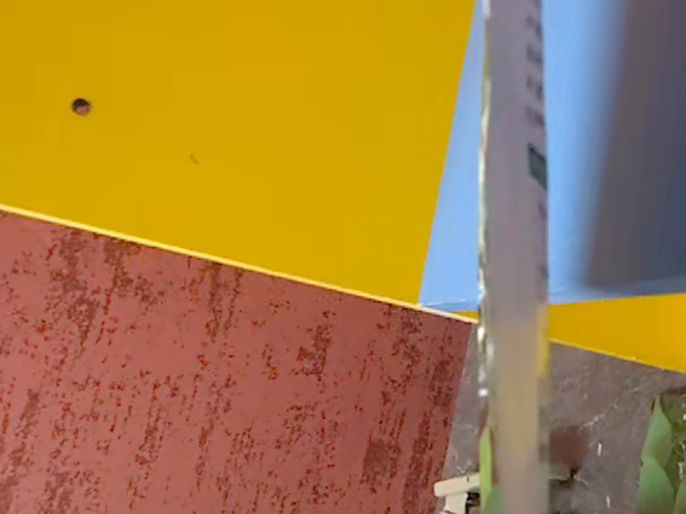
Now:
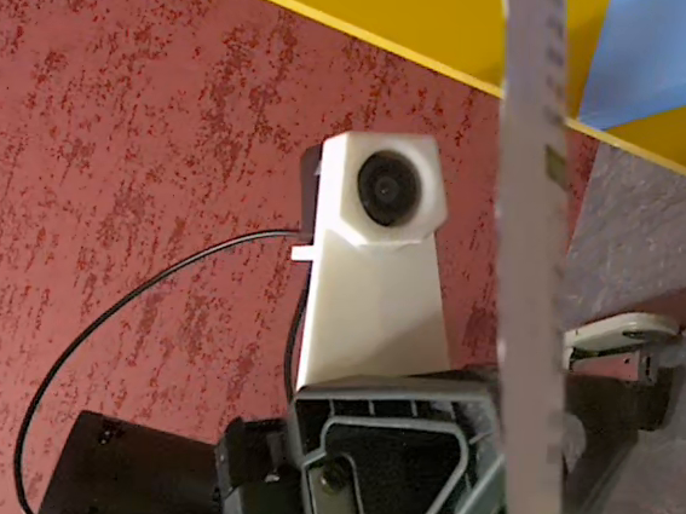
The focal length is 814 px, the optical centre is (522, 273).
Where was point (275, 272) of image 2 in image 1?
[146, 439]
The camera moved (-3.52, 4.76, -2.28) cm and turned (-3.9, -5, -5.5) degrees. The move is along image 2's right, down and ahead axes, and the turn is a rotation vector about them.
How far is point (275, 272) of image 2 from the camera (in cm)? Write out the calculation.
In image 1: (146, 439)
Lens distortion: small, but non-square pixels can throw off triangulation
Depth by eye ≈ 68.2 cm
